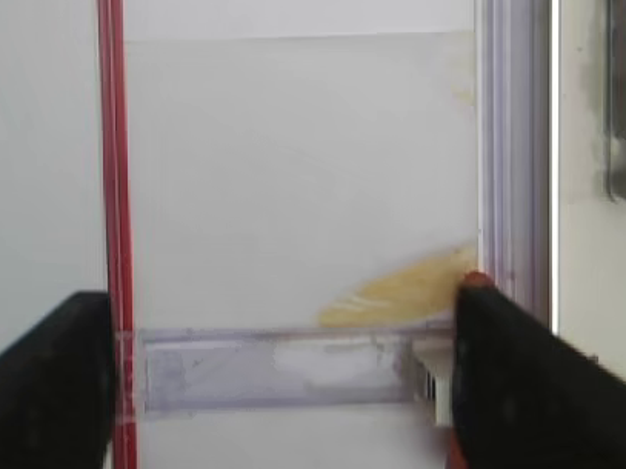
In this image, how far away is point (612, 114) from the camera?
32.4cm

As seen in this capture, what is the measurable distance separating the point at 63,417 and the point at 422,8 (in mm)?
264

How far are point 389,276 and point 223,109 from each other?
10.3 centimetres

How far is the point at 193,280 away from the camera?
0.33m

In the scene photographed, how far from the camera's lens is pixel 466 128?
0.33 m

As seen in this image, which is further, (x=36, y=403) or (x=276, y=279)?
(x=276, y=279)

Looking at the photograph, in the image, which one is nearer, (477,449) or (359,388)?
(477,449)

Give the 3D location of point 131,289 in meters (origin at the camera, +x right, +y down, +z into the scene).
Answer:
(-0.080, 0.024, 0.331)

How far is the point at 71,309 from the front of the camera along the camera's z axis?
10.8 centimetres

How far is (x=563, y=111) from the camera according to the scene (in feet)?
1.07

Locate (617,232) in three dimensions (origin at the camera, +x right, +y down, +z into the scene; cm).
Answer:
(13.2, -0.1, 33.7)

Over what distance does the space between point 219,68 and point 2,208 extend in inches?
4.40

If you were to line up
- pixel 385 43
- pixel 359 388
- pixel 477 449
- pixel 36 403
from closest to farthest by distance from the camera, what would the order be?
1. pixel 36 403
2. pixel 477 449
3. pixel 385 43
4. pixel 359 388

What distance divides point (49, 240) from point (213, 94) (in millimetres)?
95

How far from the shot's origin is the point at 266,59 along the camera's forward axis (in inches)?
12.52

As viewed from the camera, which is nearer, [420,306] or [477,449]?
[477,449]

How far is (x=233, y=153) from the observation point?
32.4 centimetres

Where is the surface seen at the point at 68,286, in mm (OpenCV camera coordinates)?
(-107, 23, 330)

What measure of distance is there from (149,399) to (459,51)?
204 mm

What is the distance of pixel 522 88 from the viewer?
326mm

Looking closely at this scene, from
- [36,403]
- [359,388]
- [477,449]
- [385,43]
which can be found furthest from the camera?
[359,388]

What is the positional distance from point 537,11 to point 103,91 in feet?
0.62

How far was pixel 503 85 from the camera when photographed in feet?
1.07
